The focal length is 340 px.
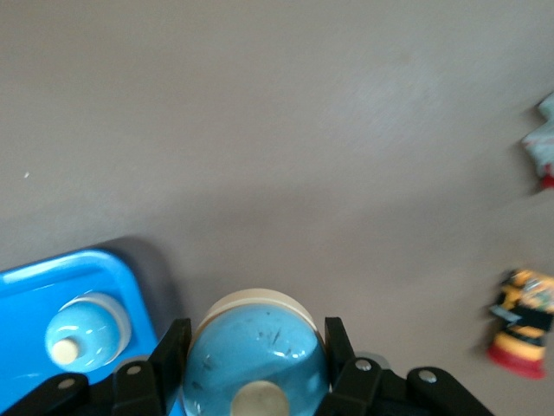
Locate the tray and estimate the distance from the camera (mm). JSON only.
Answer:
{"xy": [43, 277], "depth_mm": 263}

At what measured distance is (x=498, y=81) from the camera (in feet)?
0.835

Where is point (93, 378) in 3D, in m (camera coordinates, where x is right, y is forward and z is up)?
(-0.172, 0.309, -0.157)

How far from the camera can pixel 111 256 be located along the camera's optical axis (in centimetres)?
25.8

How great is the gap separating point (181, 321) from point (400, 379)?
3.65 inches

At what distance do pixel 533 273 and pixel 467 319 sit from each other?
63 mm

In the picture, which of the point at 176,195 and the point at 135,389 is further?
the point at 176,195

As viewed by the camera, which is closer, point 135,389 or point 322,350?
point 135,389

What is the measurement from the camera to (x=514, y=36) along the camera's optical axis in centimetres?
25.0

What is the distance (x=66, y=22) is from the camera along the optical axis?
0.269 meters

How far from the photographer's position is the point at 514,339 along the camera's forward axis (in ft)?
0.833

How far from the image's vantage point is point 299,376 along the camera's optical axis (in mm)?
120

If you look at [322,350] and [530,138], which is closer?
[322,350]

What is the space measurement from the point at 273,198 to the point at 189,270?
97 millimetres

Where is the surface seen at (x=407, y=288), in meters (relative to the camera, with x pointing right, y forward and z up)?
(0.108, 0.281, -0.066)

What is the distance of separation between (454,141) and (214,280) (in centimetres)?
22.8

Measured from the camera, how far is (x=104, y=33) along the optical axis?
268 millimetres

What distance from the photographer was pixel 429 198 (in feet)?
0.884
